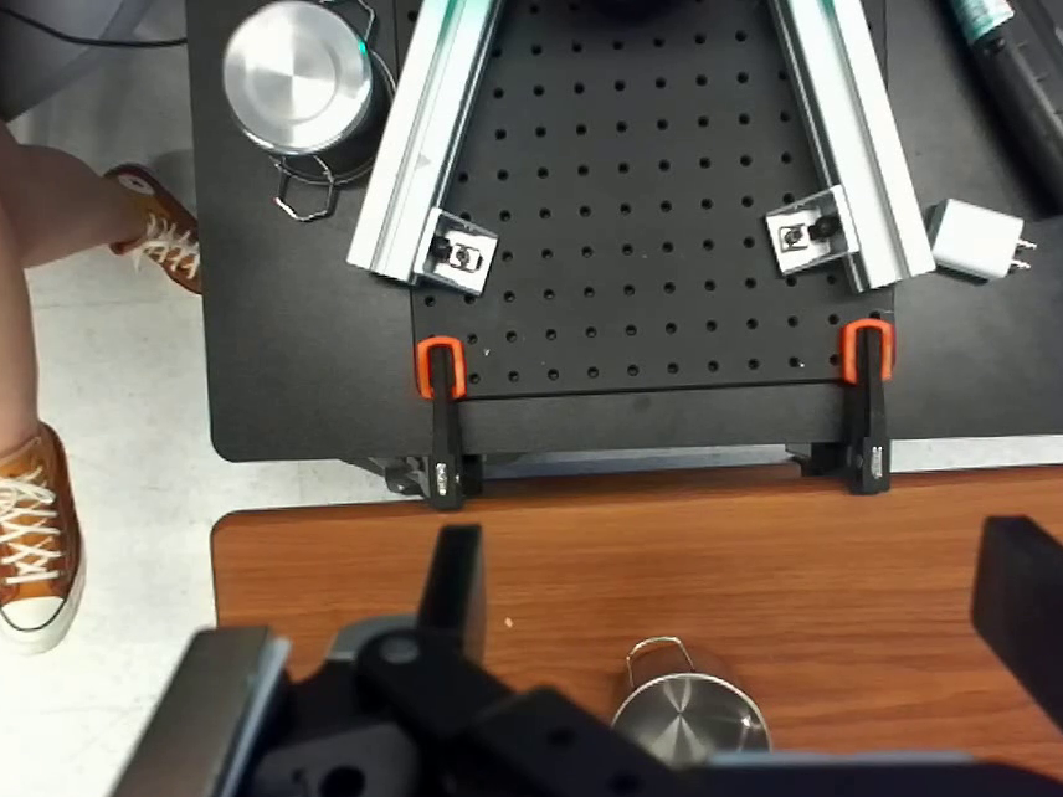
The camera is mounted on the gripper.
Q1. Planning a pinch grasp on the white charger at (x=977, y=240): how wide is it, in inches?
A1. 2.2 in, roughly.

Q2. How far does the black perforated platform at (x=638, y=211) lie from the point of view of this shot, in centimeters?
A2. Close to 57.9 cm.

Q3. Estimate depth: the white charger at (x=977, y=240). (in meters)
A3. About 0.564 m.

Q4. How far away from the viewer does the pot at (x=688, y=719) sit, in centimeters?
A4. Maybe 57.2 cm.

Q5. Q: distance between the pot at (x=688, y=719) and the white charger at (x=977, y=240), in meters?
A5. It comes to 0.348 m.

